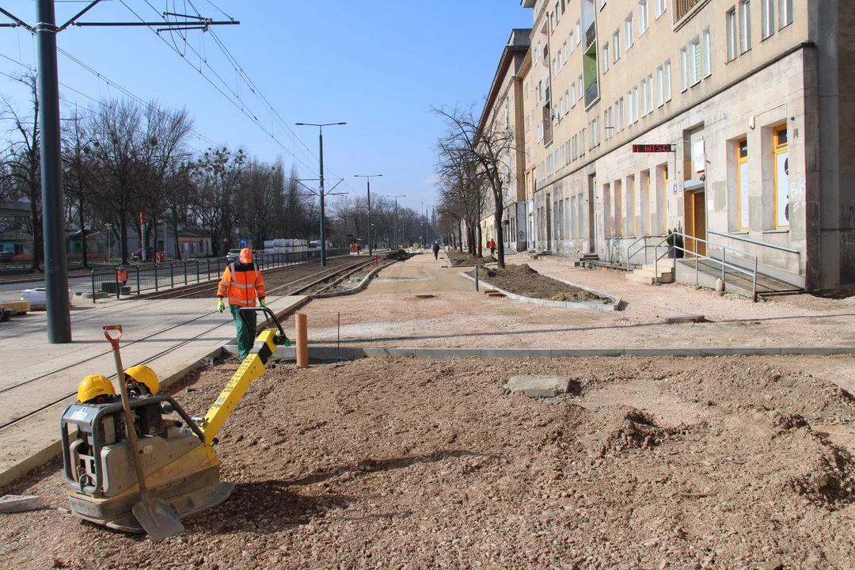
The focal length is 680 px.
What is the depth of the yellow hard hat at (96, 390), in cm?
407.0
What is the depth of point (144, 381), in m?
4.42
